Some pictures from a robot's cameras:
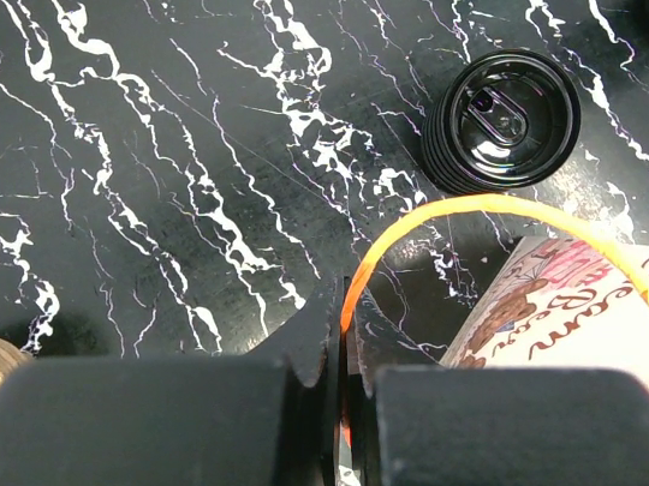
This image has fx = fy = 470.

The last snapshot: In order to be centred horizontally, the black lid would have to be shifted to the left.
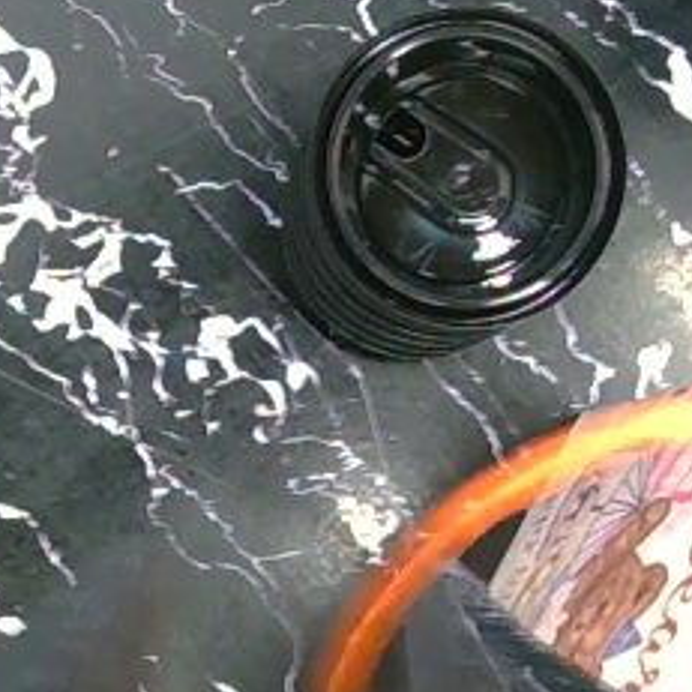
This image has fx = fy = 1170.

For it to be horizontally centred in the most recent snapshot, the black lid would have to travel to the left.
